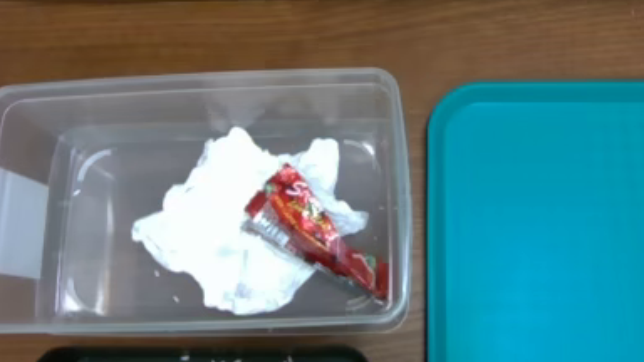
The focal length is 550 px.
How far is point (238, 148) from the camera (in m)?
0.47
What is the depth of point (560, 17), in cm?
51.9
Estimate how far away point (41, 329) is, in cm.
38.0
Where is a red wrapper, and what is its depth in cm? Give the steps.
Position in the image: (292, 223)
Endpoints: (263, 190), (360, 287)
Size in pixels = √((360 − 263)² + (287 − 190)²) = 137 px
True size ≈ 11.1 cm
Distance = focal length × true size / size in pixels = 550 × 11.1 / 137 = 44.6 cm
